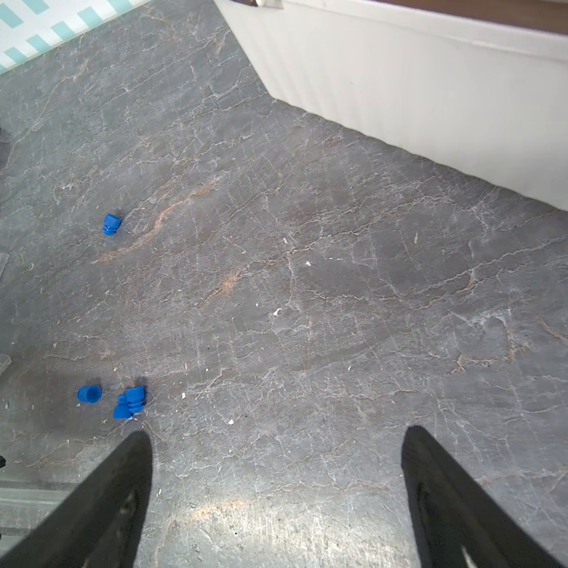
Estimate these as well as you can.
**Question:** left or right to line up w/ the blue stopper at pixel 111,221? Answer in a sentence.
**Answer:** From the hand's current position, the blue stopper at pixel 111,221 is to the left.

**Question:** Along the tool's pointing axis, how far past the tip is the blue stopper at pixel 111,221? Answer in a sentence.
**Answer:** Depth-wise, along the approach, the blue stopper at pixel 111,221 lies in front of the fingers by 0.283 metres.

